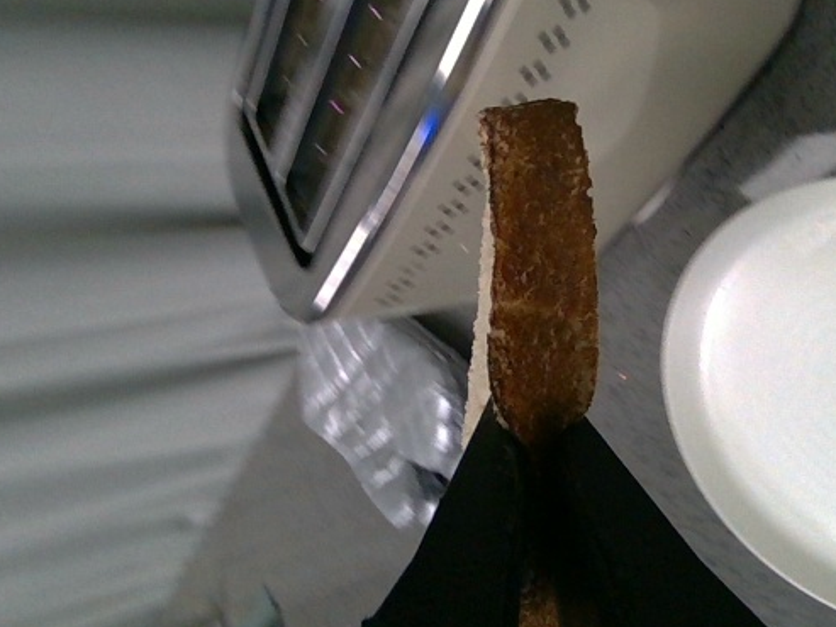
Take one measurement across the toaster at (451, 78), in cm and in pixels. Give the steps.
Real span: about 25.4 cm
Edge pixels: (238, 78), (748, 78)
Apparent span = 748 - 238 = 510 px
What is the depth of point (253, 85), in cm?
34.9
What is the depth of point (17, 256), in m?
0.475
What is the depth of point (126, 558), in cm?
87.2
